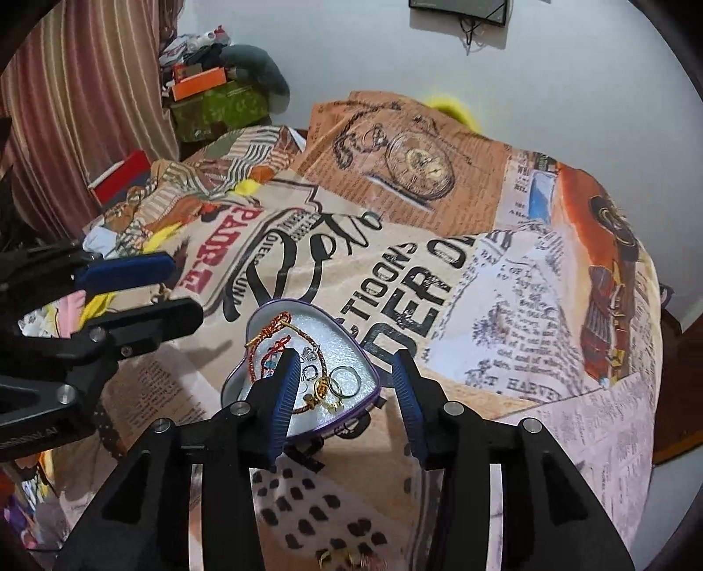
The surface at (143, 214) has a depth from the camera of 59.6 cm.
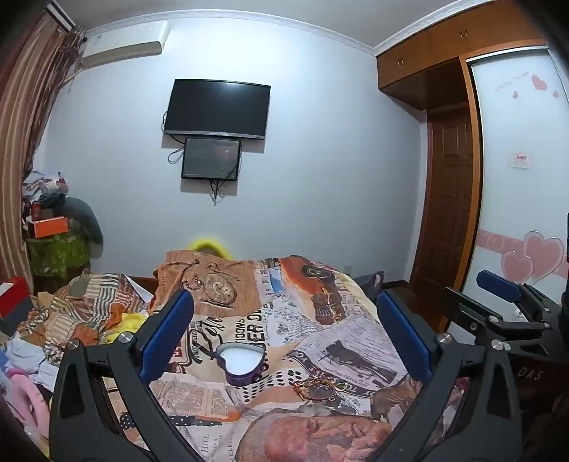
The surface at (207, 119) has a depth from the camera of 132.4 cm.
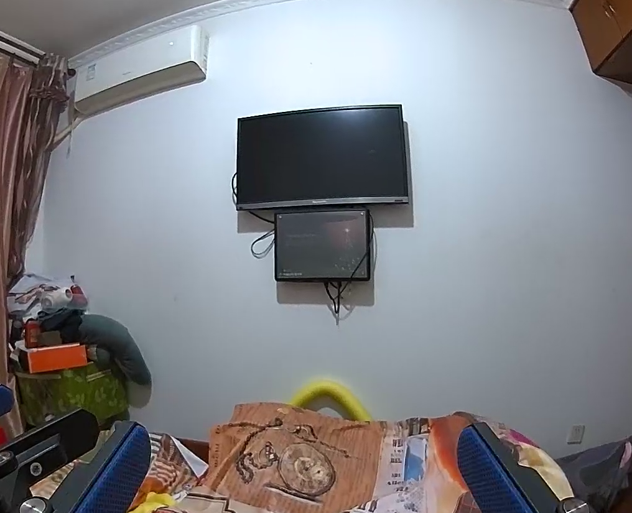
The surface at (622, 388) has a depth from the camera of 134.3 cm.
